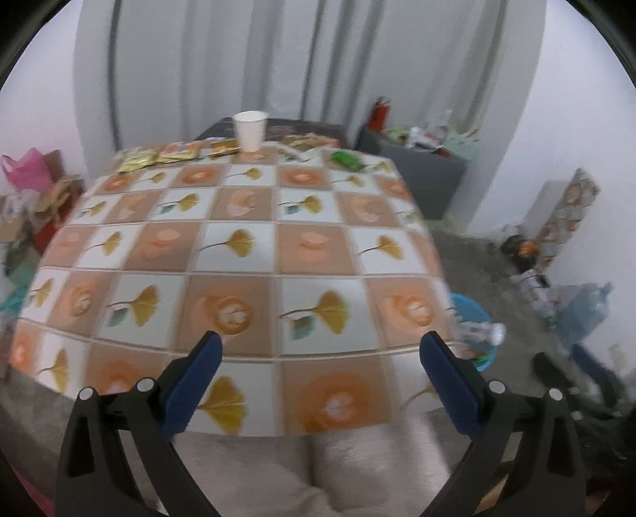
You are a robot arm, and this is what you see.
28 inches — is the spot at pixel [509, 256] closer than that to the camera? True or false? Answer: False
Which is at less depth: the spot at pixel [231, 133] or the spot at pixel [229, 261]? Answer: The spot at pixel [229, 261]
Could you check which is nearer to the camera, the spot at pixel [309, 240] or the spot at pixel [283, 284]? Answer: The spot at pixel [283, 284]
Which is closer to where the photo was taken from, the spot at pixel [254, 268] or the spot at pixel [385, 156]? Answer: The spot at pixel [254, 268]
how far away is the spot at pixel [309, 240] from the spot at pixel [283, 284]
(Unit: inches) Answer: ~3.2 inches
